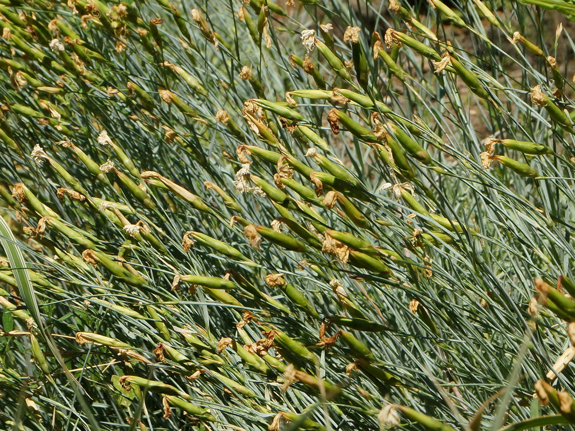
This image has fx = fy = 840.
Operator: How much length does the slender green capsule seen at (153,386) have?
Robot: 0.029 metres
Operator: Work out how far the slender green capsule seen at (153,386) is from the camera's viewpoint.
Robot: 0.327 metres
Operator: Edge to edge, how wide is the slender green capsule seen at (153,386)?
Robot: 0.004 metres
